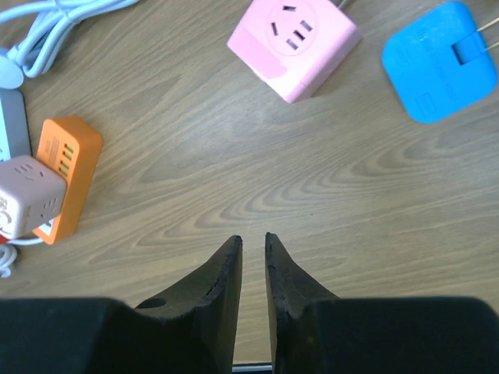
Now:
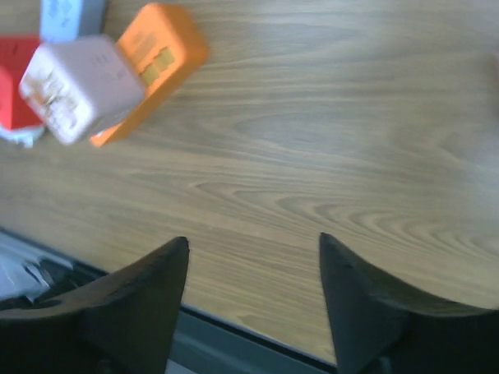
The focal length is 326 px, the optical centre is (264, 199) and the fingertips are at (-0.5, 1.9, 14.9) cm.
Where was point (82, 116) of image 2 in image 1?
[14, 211]
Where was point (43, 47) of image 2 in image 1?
out of view
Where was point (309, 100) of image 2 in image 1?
[175, 136]
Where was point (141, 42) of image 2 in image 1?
[51, 147]
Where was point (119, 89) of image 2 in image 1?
[41, 184]
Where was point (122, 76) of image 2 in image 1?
[43, 175]
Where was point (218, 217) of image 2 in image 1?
[163, 263]
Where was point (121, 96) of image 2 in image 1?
[43, 188]
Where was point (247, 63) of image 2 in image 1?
[128, 131]
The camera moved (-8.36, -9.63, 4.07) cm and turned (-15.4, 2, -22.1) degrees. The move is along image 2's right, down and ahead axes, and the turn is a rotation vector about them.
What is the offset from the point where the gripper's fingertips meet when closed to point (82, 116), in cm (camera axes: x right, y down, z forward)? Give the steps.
Match in image 1: (14, 211)
Lens distortion: small
Corrected for the turn = (14, 211) rotated by (15.4, -2, 22.1) degrees = (10, 14)
Disparity in y = 14 − 116 = -102 px
Pixels from centre = 14 − 199 = -185 px
Depth = (focal length × move down − pixels from centre × move ahead) ÷ disparity = (326 × (-9.63) − (-185) × 4.07) ÷ (-102) = (-3139.38 − (-752.95)) ÷ (-102) = -2386.43 ÷ (-102) = 23.4 cm
Right of the camera ≈ -13.2 cm
Down from the camera ≈ -6.1 cm
From the fingertips = (right, down, depth) − fingertips = (-13.2, -6.1, 23.4) − (-0.5, 1.9, 14.9) = (-12.7, -8.0, 8.5) cm
Would closing now pinch that exact spot? no
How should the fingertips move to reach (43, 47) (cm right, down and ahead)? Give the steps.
Match in image 1: out of view, so can't triangulate
Estimated depth ≈ 21.5 cm
Right of the camera ≈ -14.8 cm
Down from the camera ≈ -10.2 cm
From the fingertips = (right, down, depth) − fingertips = (-14.8, -10.2, 21.5) − (-0.5, 1.9, 14.9) = (-14.3, -12.1, 6.6) cm
Would closing now pinch that exact spot? no
